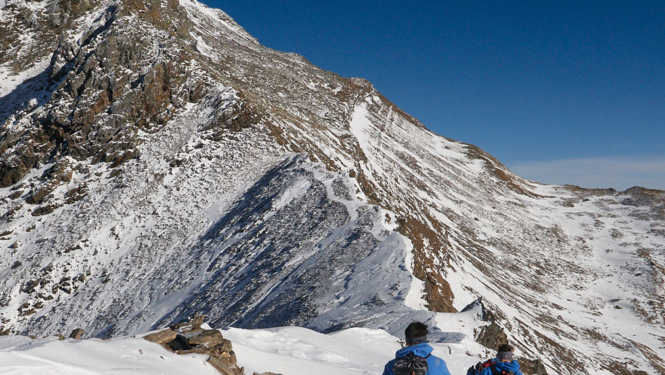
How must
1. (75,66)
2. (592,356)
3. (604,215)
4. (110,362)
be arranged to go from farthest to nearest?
(604,215) > (75,66) > (592,356) > (110,362)

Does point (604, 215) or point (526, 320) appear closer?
point (526, 320)

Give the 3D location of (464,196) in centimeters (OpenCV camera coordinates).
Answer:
(1497, 119, 5997)

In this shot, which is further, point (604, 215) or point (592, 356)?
point (604, 215)

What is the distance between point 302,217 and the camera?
93.3 ft

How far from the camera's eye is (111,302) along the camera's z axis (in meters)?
28.9

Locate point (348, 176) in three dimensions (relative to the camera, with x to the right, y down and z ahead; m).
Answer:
(0.87, -0.54, 31.70)

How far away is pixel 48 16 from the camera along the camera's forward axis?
5526 centimetres

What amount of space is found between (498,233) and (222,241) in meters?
32.9

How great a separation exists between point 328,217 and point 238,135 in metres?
13.7

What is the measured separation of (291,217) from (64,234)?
54.6 feet

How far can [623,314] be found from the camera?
1673 inches

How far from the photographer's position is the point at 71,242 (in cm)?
3282

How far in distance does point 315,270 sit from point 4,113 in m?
39.4

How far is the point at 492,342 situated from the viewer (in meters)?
17.2

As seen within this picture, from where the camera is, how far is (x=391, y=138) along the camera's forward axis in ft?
221

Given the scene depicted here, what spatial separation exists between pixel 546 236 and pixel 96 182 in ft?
152

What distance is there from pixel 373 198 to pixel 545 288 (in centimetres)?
2072

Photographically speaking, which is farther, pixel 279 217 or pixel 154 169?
pixel 154 169

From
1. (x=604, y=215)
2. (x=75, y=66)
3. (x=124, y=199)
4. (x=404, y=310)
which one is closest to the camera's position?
(x=404, y=310)

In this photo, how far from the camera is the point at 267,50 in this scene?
8064cm

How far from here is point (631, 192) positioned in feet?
245

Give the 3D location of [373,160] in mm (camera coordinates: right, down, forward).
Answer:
(3919, -2489, 51307)
